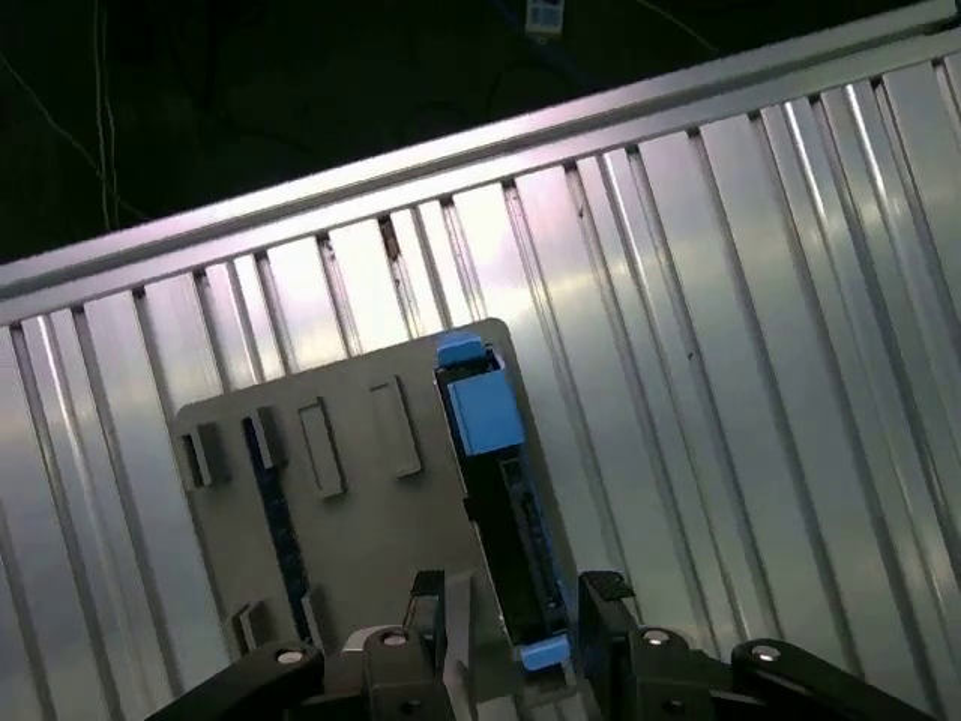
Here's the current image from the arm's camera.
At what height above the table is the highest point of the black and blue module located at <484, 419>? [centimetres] 16.7
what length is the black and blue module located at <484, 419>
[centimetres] 11.4
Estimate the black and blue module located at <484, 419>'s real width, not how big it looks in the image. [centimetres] 2.4
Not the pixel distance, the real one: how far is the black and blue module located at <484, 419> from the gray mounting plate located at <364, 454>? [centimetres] 16.7
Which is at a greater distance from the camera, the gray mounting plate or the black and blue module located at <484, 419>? gray mounting plate
